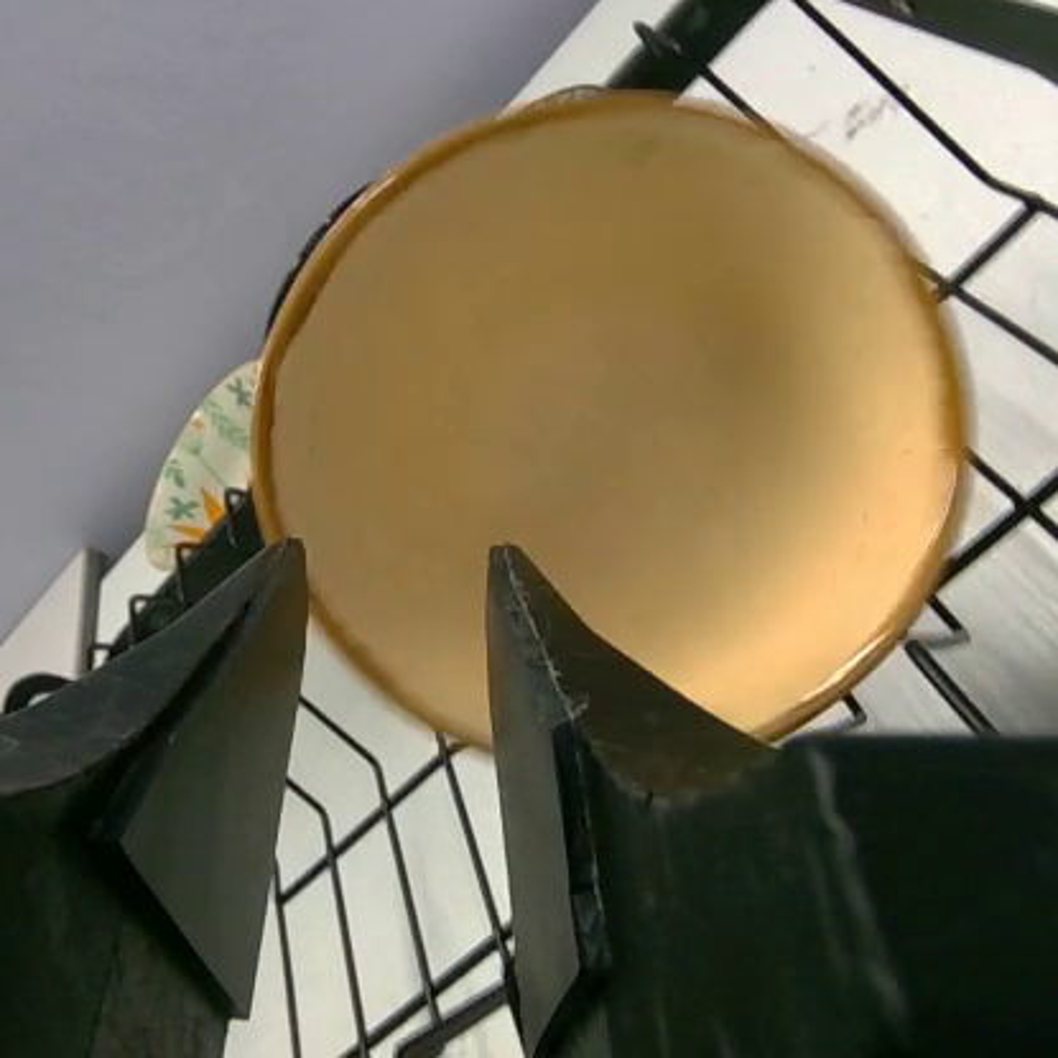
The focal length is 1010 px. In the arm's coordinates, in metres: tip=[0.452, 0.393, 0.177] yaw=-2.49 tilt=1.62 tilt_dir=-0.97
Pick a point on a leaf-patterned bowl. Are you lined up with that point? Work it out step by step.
Leaf-patterned bowl: pixel (207, 465)
Where the gripper would land if lowered vertically: (916, 863)
Error right in the picture ≈ -0.300 m
Error up in the picture ≈ 0.294 m
Picture right, in the arm's axes = (cos(yaw), sin(yaw)) = (cos(-2.49), sin(-2.49)) = (-0.795, -0.606)
Picture up, in the arm's axes = (-sin(yaw), cos(yaw)) = (0.606, -0.795)
Move = error right × picture right + error up × picture up = -0.300 × (-0.795, -0.606) + 0.294 × (0.606, -0.795) = (0.417, -0.052) m
New position = tip + move = (0.452, 0.393) + (0.417, -0.052) = (0.869, 0.341) m
Distance to move = √(0.417² + (-0.052)²) = 0.420 m
Lined up (within 0.02 m)? 0.420 ≥ 0.02, so no
